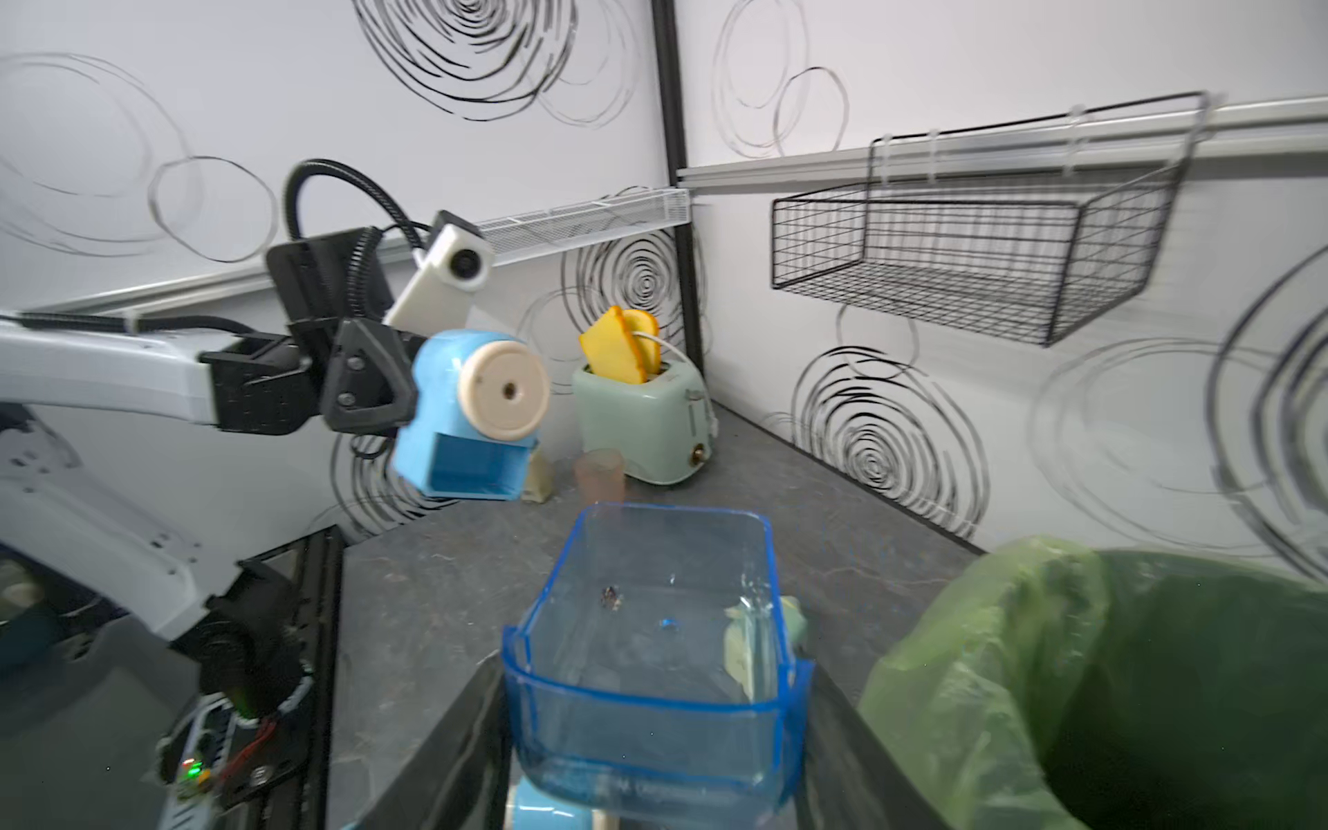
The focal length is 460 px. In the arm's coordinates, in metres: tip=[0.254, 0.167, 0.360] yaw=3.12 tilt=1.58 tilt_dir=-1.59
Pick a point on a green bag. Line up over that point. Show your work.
Green bag: pixel (1100, 689)
Spot straight below the gripper: below the image
Error right in the image ≈ 0.222 m
Error up in the image ≈ 0.107 m
Image right, in the arm's axes = (cos(yaw), sin(yaw)) = (cos(3.12), sin(3.12)) = (-1.000, 0.022)
Image up, in the arm's axes = (-sin(yaw), cos(yaw)) = (-0.022, -1.000)
Move = error right × image right + error up × image up = 0.222 × (-1.000, 0.022) + 0.107 × (-0.022, -1.000) = (-0.224, -0.102) m
New position = tip + move = (0.254, 0.167) + (-0.224, -0.102) = (0.030, 0.065) m
Distance to move = √((-0.224)² + (-0.102)²) = 0.246 m
Lined up to begin with (within 0.02 m)? 0.246 ≥ 0.02, so no
